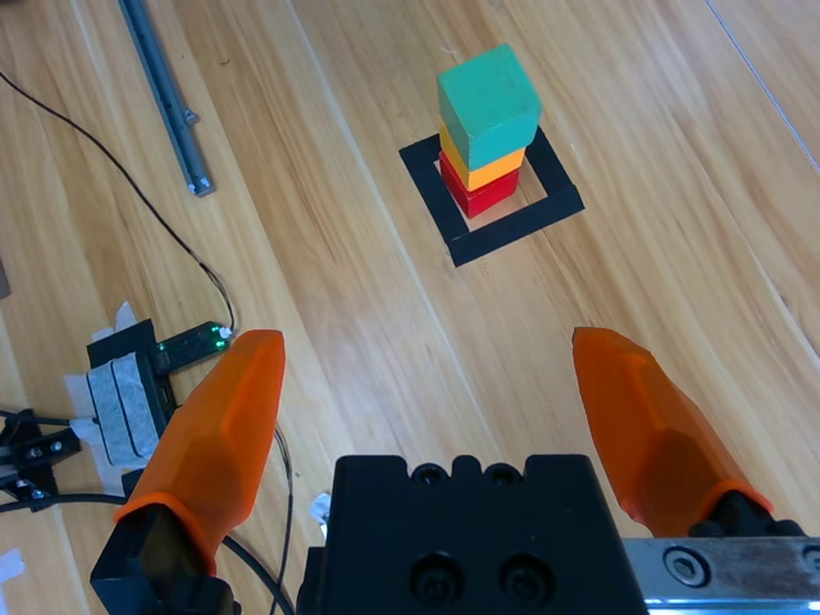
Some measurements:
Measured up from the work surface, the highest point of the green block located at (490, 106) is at 0.120 meters.
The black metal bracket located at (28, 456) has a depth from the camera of 0.358 meters.
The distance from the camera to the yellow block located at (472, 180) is 0.307 meters.
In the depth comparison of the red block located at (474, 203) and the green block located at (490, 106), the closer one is the green block.
